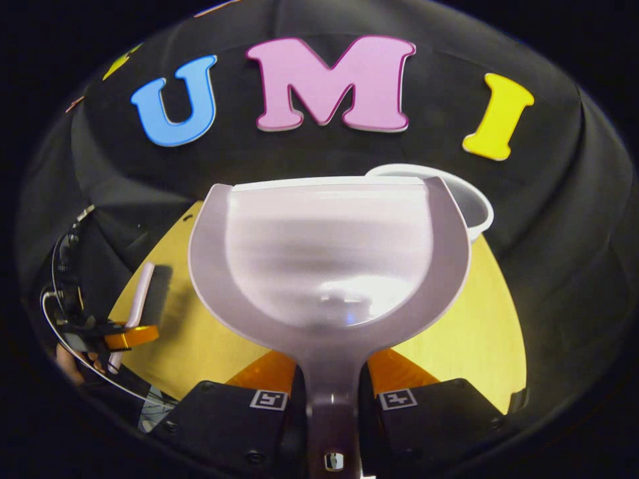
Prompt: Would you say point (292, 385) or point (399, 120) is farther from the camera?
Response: Point (399, 120).

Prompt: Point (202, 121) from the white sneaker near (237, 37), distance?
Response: I'd need a view that shows the white sneaker, and this one doesn't.

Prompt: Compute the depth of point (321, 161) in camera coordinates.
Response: 40.7 centimetres.

